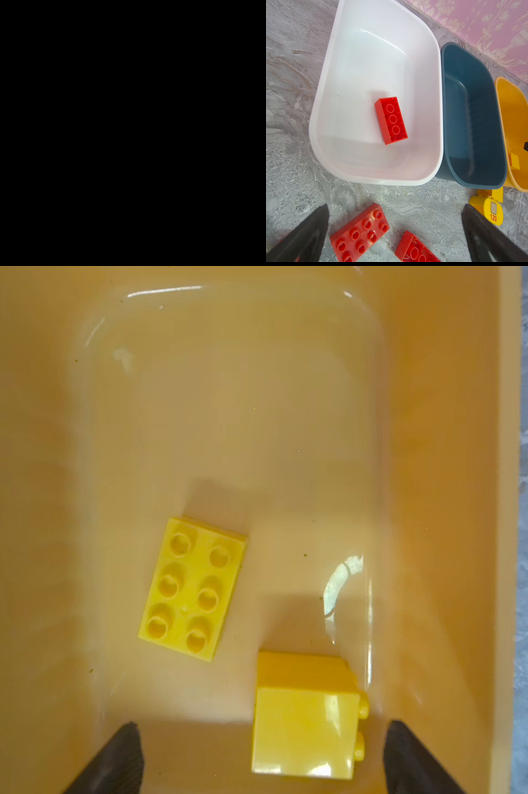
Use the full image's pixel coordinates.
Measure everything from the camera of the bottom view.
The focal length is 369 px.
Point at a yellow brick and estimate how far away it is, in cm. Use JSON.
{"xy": [305, 719], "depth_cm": 13.6}
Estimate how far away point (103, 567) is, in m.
0.165
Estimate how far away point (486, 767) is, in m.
0.104
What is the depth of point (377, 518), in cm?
16.1
